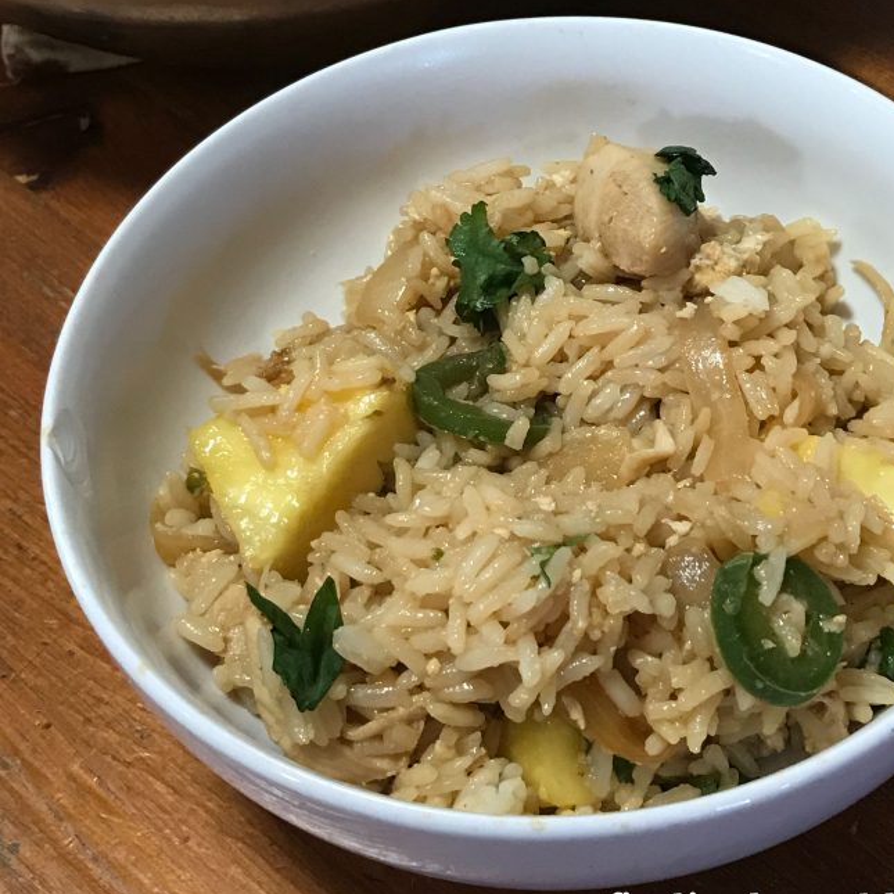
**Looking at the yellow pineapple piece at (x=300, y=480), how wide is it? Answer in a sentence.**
Side to side, the width of the yellow pineapple piece at (x=300, y=480) is about 23 mm.

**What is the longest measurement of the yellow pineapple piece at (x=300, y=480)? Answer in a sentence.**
In the real world, the longest dimension of the yellow pineapple piece at (x=300, y=480) is about 32 mm.

